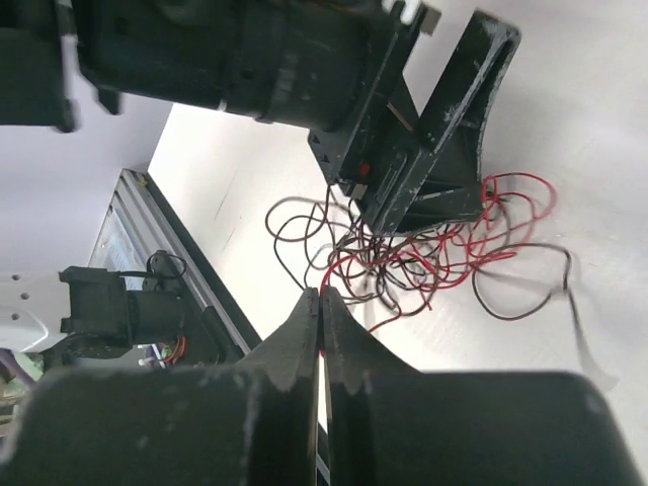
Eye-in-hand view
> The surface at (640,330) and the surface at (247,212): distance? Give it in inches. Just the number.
13.3
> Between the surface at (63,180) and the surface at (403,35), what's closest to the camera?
surface at (403,35)
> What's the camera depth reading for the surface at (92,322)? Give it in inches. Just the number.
14.5
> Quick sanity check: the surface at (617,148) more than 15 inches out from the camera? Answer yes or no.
No
